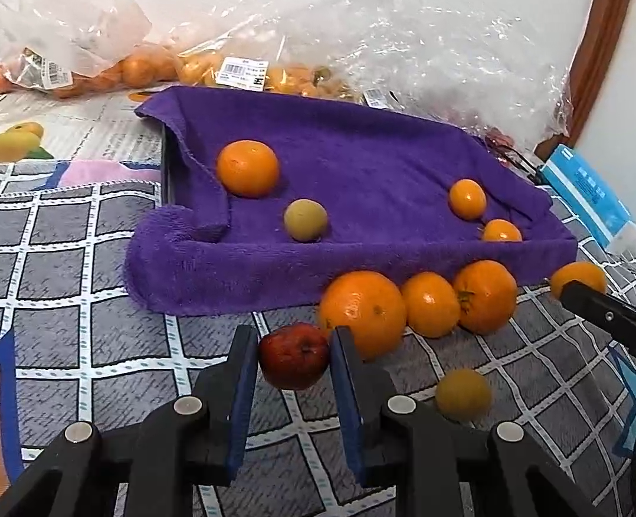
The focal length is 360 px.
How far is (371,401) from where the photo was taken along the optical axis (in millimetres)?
81

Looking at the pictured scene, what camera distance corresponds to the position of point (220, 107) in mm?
282

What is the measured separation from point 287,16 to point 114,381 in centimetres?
41.2

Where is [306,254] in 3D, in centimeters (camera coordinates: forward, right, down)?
(16.1, -0.5, -0.2)

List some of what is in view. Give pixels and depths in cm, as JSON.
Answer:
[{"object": "small yellow fruit", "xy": [463, 393], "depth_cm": 14.9}, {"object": "small red apple", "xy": [292, 357], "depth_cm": 11.0}, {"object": "tray", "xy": [357, 153], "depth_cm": 33.0}]

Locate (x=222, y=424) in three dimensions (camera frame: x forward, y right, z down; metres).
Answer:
(0.071, -0.020, 0.036)

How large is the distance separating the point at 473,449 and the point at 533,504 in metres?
0.022

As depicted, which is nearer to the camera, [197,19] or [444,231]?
[444,231]

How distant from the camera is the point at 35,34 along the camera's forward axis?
0.186m

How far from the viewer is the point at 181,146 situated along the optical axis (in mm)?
211

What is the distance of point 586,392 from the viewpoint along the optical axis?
183mm

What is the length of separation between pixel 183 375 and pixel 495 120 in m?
0.548

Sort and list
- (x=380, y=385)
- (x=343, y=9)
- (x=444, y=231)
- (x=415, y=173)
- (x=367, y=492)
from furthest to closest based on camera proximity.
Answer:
1. (x=343, y=9)
2. (x=415, y=173)
3. (x=444, y=231)
4. (x=367, y=492)
5. (x=380, y=385)

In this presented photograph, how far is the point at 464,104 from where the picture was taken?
0.402m

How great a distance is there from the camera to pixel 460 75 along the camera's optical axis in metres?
0.374

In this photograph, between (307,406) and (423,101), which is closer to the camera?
(307,406)

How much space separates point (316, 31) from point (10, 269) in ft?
1.319

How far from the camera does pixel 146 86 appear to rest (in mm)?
350
